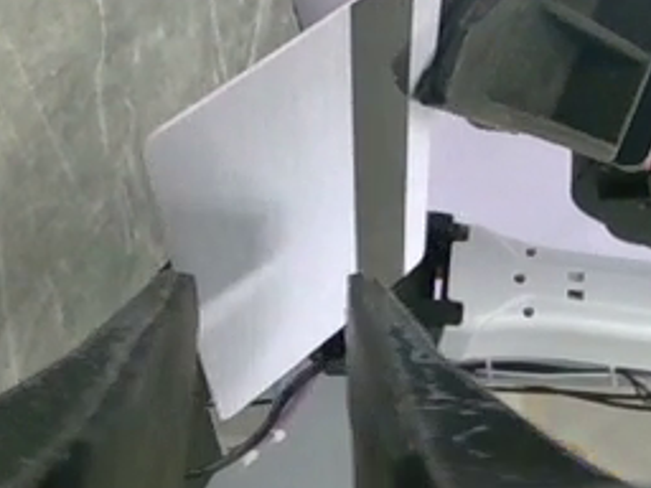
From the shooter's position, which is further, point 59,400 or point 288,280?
point 288,280

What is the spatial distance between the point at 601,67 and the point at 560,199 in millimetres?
633

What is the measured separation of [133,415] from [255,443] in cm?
55.8

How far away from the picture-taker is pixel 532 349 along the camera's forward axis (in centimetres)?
52.6

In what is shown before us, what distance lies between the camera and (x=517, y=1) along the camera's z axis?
0.563 ft

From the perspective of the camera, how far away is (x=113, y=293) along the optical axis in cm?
52.0

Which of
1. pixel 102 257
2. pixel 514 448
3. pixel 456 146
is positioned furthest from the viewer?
pixel 456 146

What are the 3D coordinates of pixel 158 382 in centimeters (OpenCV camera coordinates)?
(-1.7, 1.4, 10.5)

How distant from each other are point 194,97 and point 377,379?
1.700ft

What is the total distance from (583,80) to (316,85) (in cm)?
8.3

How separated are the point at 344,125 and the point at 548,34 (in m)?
0.06

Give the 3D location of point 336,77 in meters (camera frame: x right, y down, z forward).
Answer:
(0.002, -0.027, 0.158)

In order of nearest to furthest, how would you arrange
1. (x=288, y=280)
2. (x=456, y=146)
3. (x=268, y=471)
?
(x=288, y=280), (x=268, y=471), (x=456, y=146)

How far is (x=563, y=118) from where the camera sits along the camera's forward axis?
21.3 cm

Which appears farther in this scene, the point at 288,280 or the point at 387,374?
the point at 288,280

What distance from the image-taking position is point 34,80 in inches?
18.40

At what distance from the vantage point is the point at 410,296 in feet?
1.71

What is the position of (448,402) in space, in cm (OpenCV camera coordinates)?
(1.1, 1.5, 9.4)

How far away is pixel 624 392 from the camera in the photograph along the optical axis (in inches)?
31.96

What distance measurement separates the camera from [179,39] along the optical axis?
59.0cm

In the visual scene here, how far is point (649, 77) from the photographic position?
0.714ft

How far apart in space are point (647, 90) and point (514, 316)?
12.00 inches
